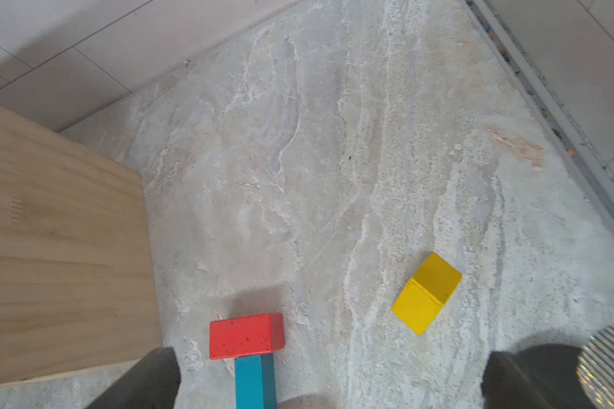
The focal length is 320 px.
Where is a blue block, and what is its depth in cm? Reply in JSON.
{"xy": [254, 373], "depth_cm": 26.7}
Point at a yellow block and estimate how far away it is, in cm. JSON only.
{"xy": [434, 281], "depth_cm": 25.6}
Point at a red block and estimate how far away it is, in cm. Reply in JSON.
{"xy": [251, 335], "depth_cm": 27.3}
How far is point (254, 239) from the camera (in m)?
0.332
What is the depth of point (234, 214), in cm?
34.7
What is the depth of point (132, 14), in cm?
39.0
